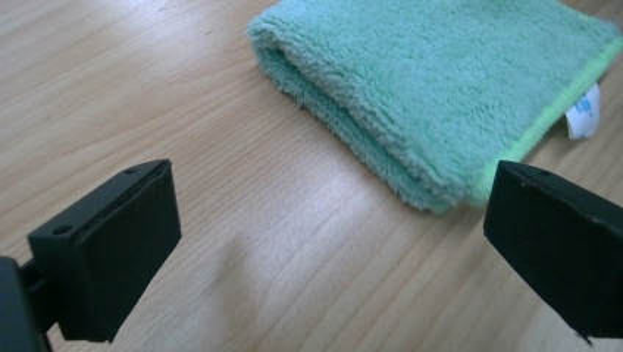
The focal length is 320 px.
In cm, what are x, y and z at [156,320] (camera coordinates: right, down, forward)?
(-5.6, 5.2, 11.5)

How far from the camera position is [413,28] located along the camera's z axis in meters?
0.144

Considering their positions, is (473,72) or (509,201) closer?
(509,201)

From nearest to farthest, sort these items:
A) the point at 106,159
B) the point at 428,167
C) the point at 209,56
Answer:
the point at 428,167 → the point at 106,159 → the point at 209,56

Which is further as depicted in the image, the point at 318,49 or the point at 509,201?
the point at 318,49

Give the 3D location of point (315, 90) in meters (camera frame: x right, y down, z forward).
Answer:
(0.002, -0.039, 0.145)

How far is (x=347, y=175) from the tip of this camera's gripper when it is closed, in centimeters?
2.6

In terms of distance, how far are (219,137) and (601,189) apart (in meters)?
0.166

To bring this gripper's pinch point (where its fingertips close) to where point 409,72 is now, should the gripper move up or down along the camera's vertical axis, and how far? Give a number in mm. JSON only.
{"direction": "up", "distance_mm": 51}

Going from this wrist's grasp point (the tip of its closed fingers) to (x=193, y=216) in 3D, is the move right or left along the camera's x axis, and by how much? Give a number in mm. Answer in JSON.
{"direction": "left", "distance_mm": 58}

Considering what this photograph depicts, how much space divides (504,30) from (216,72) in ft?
0.461

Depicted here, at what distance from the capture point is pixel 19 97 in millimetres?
161

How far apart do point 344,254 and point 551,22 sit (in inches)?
5.78

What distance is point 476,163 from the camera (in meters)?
0.116

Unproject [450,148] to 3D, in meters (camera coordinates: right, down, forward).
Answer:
(0.051, -0.010, 0.118)

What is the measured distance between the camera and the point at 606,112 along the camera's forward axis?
14.8 centimetres

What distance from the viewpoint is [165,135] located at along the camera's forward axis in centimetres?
14.9

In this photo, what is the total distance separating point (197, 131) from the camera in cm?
14.9

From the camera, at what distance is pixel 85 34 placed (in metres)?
0.180

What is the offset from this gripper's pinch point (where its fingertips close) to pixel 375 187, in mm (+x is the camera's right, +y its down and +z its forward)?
(17, -3, 21)

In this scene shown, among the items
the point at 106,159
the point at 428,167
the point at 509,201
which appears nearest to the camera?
the point at 509,201

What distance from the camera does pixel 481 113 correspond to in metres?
0.125

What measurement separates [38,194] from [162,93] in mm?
70

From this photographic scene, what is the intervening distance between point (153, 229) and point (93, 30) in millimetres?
168

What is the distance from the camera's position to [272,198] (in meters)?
0.134

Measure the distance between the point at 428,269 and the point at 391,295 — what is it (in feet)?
0.057

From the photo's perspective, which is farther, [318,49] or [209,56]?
[209,56]
